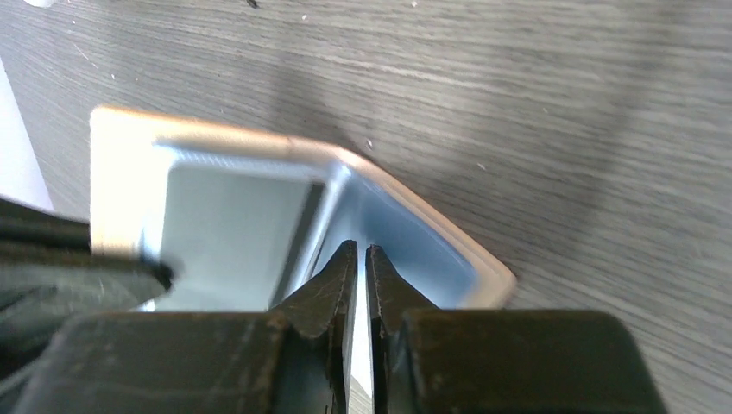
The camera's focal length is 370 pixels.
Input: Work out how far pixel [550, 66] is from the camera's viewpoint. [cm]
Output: 9.9 centimetres from the camera.
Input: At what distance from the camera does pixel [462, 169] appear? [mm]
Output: The camera is 125 millimetres from pixel [462, 169].
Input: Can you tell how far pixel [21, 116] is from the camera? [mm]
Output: Depth: 450 millimetres.
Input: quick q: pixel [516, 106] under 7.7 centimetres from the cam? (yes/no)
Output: no
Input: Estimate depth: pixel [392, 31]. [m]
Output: Looks like 0.123 metres.
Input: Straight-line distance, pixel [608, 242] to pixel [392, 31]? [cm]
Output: Close to 9.3 centimetres.
